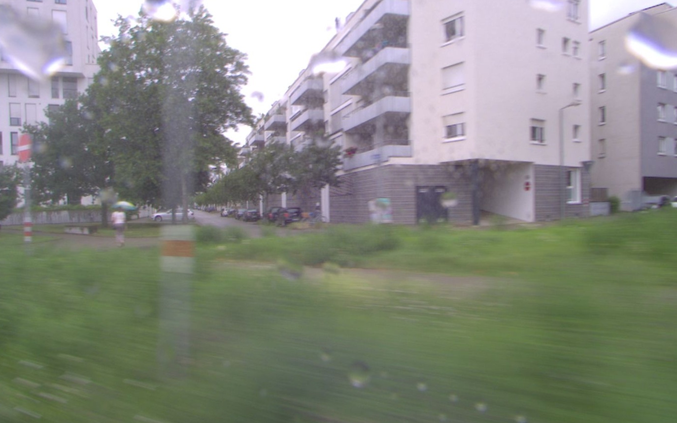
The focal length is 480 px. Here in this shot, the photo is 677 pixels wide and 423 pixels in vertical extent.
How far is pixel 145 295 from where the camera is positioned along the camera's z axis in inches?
184

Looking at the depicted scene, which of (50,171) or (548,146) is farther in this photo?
(50,171)

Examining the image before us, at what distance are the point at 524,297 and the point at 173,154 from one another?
34.4 m

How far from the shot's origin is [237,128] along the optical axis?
35986mm

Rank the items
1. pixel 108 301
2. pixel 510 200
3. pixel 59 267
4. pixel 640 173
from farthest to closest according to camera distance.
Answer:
pixel 640 173 → pixel 510 200 → pixel 59 267 → pixel 108 301

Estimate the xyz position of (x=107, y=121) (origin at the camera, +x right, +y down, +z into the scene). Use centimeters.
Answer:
(-1534, -571, 3210)

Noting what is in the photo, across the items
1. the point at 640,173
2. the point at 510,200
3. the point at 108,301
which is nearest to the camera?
the point at 108,301

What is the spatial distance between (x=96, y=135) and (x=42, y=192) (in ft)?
19.5

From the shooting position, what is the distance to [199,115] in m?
35.8

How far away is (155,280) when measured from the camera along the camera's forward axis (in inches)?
190

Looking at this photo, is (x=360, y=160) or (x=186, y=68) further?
(x=360, y=160)

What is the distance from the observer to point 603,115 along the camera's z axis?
142ft

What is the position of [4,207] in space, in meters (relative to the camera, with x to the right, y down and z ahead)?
(-17.32, -0.20, 24.94)

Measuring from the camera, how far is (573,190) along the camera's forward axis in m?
33.6

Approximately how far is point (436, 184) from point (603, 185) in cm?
2201

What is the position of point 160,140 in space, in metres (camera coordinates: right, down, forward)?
(-12.61, -4.82, 34.18)

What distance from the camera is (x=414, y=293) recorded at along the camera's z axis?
5.78m

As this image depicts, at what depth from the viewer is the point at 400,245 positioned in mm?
11655

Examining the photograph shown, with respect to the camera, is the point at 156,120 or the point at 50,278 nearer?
the point at 50,278

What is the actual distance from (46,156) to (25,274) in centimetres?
3406

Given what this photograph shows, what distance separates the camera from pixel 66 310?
14.7ft

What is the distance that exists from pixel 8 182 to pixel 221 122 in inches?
565

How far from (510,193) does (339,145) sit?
42.7ft
